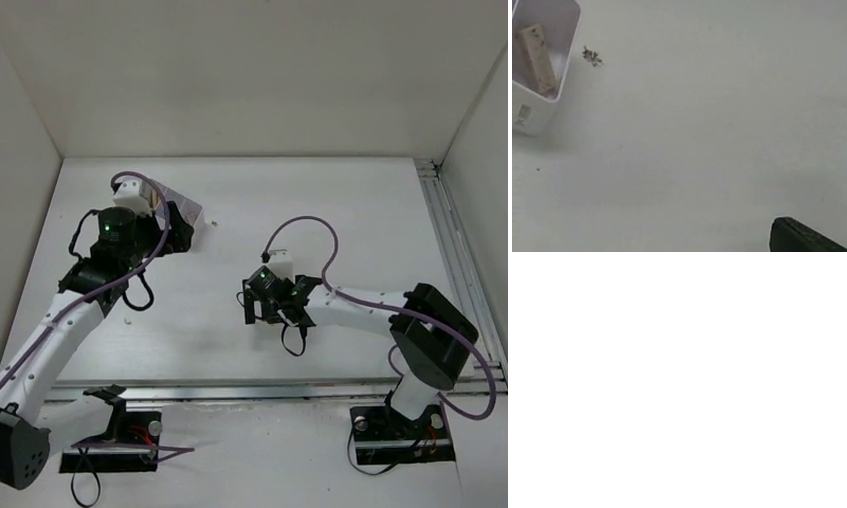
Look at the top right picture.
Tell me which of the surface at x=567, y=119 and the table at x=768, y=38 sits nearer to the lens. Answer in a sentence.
The nearer to the camera, of the surface at x=567, y=119 and the table at x=768, y=38, is the surface at x=567, y=119.

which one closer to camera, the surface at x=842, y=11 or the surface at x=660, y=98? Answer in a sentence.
Of the surface at x=842, y=11 and the surface at x=660, y=98, the camera is closer to the surface at x=660, y=98.

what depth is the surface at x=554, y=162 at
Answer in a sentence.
Along the camera's viewing axis, the surface at x=554, y=162 is 0.399 m out.

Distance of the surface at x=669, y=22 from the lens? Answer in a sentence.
Seen from the camera, the surface at x=669, y=22 lies at a depth of 0.506 m.

